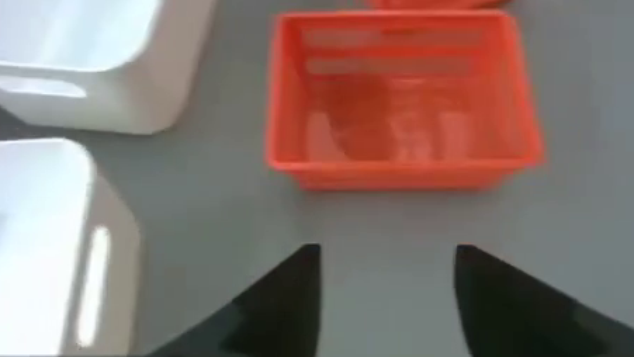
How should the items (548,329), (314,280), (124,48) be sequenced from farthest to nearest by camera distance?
(124,48) > (314,280) > (548,329)

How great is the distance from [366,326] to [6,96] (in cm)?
26.9

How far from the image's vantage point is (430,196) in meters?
0.31

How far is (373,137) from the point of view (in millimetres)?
323

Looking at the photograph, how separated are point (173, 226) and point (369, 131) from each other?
14.9 centimetres

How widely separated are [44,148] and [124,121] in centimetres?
7.1

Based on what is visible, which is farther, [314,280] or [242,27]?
[242,27]

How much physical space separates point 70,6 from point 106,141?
0.448 feet

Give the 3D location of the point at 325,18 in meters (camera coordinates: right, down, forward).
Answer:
(0.006, -0.103, 0.295)

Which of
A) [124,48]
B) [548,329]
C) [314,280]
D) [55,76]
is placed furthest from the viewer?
[124,48]

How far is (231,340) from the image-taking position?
0.203 feet

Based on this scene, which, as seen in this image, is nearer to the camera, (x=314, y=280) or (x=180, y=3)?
(x=314, y=280)

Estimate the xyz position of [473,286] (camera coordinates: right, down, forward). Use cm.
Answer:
(3.2, 2.2, 8.9)

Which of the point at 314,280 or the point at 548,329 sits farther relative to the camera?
the point at 314,280

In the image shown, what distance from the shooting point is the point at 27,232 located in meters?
0.31

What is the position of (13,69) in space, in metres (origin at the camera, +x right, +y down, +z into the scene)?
(-0.169, -0.061, 0.265)

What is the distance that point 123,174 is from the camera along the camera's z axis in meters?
0.33

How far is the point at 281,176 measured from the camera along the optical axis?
31.8 cm

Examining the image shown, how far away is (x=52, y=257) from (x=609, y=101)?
409 mm

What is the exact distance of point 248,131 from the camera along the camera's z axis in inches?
13.15

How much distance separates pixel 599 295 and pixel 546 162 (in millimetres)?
95

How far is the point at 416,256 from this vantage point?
11.59 inches

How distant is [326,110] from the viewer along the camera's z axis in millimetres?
334
